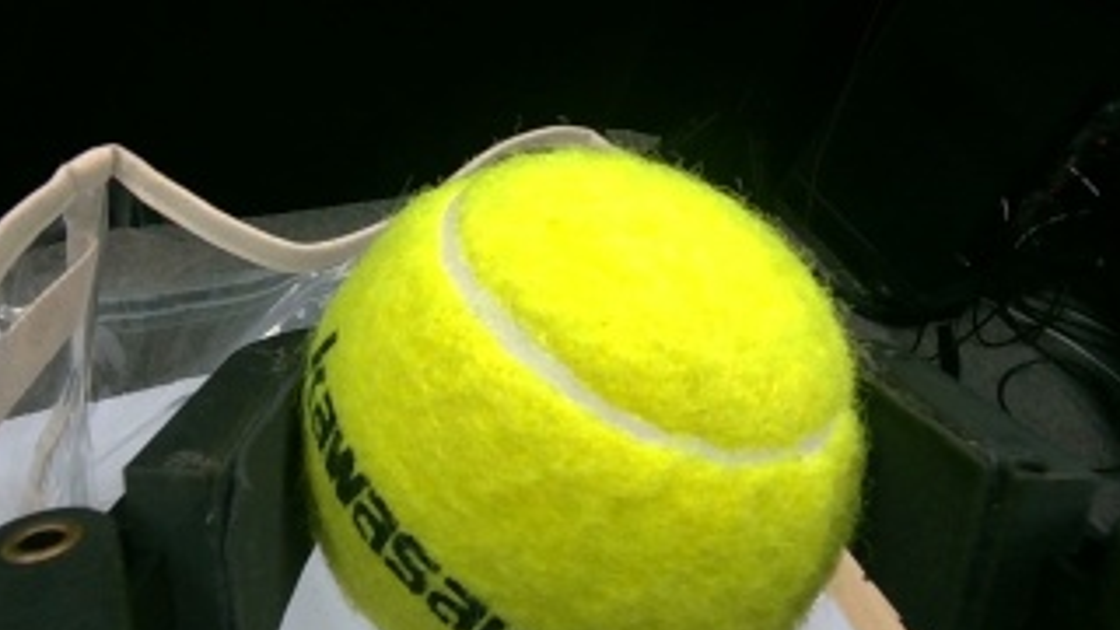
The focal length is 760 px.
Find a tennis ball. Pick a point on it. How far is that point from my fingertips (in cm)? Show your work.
Where the fingertips would meet: at (562, 379), depth ≈ 11.2 cm
Tennis ball: at (582, 435), depth ≈ 6.6 cm
Ahead = object depth − fingertip depth = 6.6 − 11.2 = -4.6 cm
Right of the fingertips ≈ -0.2 cm
Down from the fingertips ≈ 0.2 cm
Straight-line distance = √(ahead² + right² + down²) = √((-4.6)² + (-0.2)² + 0.2²) = 4.6 cm
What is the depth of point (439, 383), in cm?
7.0
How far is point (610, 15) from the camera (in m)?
1.235
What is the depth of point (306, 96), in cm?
114.3
